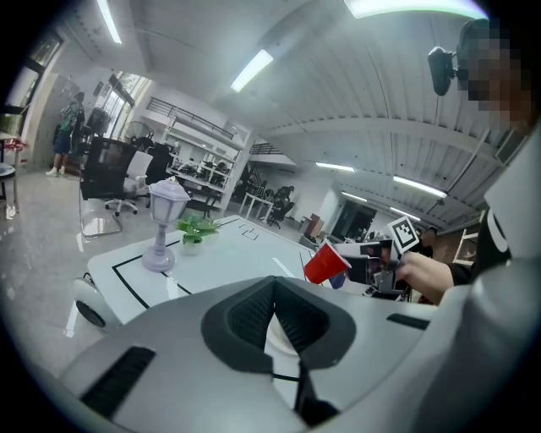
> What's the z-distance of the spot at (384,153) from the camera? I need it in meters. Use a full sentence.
The spot at (384,153) lies at roughly 2.086 meters from the camera.
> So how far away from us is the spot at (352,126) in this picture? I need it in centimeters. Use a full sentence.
The spot at (352,126) is at a depth of 181.3 centimeters.
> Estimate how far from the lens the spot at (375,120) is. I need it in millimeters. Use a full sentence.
The spot at (375,120) sits 1460 millimeters from the camera.
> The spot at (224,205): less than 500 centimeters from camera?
yes
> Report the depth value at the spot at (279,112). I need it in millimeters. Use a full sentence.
Relative to the camera, the spot at (279,112) sits at a depth of 2530 millimeters.
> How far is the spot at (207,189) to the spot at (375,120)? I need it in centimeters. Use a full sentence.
A straight line from the spot at (207,189) to the spot at (375,120) would be 310.6 centimeters long.
